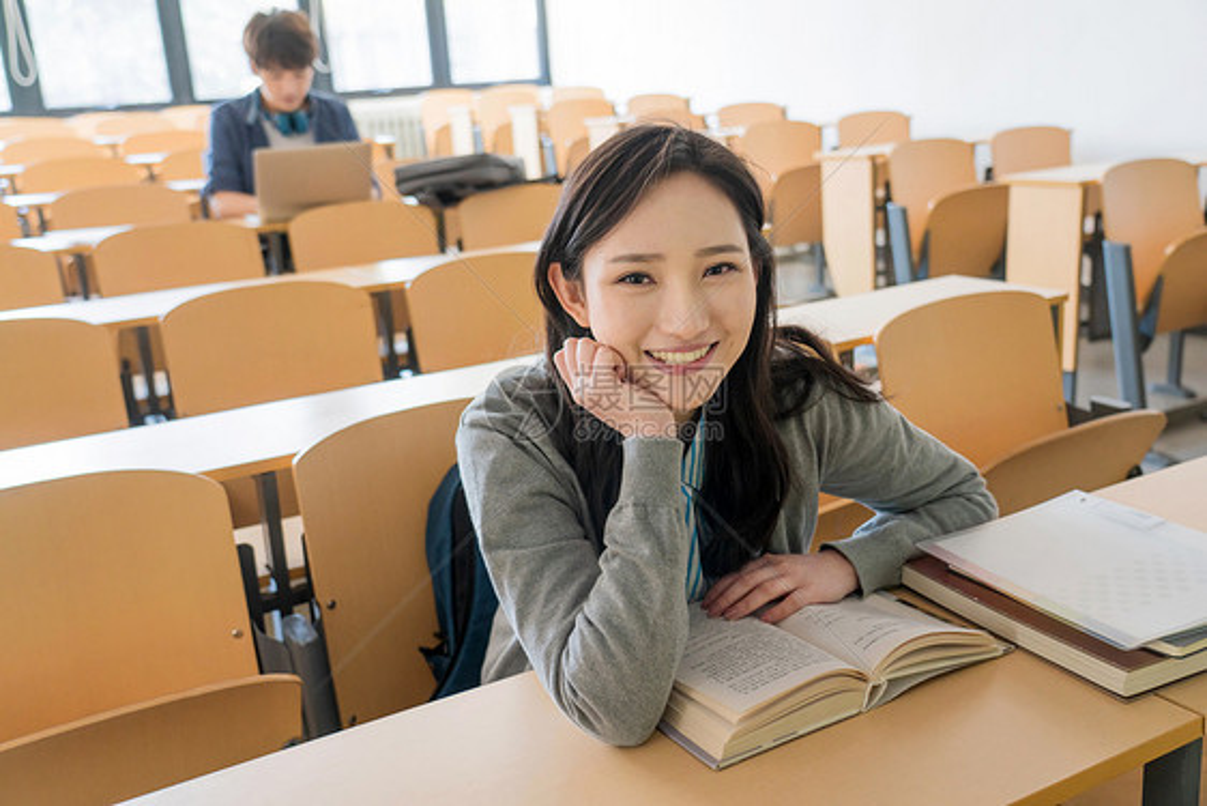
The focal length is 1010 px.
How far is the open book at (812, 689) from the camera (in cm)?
87.2
